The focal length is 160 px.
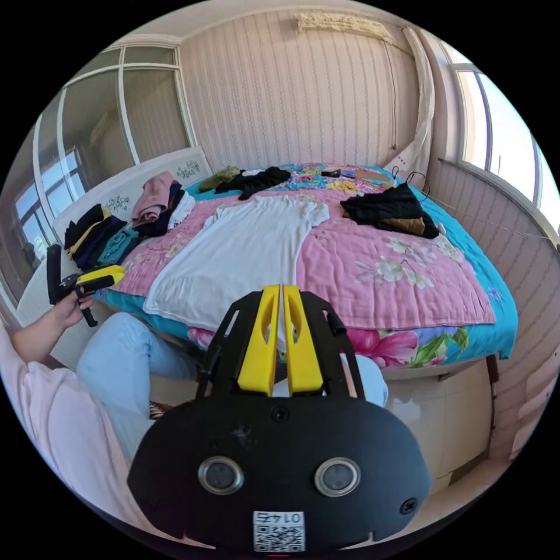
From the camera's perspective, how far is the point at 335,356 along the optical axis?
0.068m

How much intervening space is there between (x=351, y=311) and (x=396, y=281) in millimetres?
137

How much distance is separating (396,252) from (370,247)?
75mm

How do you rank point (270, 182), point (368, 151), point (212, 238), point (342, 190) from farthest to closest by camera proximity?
point (368, 151) > point (270, 182) > point (342, 190) > point (212, 238)

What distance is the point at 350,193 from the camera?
684 mm

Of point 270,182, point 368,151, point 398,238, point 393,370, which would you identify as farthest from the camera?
point 368,151

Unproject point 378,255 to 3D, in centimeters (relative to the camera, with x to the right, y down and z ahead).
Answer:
(24.4, -7.8, 36.3)

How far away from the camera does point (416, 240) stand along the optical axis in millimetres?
394

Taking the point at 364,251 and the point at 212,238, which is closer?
the point at 364,251

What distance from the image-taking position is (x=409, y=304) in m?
0.262

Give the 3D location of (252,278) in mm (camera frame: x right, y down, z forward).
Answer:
(-64, -19, 362)

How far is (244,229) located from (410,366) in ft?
1.973

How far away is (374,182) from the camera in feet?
2.753

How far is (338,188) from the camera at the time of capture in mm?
751

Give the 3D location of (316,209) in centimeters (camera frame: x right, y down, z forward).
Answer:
(13.3, -28.7, 56.1)

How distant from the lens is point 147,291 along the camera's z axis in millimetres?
392

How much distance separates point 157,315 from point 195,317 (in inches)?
6.26

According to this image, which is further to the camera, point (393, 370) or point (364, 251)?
point (364, 251)

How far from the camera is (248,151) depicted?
1.395 m

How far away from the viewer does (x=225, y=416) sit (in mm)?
42

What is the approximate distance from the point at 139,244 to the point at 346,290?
89.4 centimetres

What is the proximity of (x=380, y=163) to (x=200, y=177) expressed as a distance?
6.277ft

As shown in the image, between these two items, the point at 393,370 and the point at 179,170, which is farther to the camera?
the point at 179,170
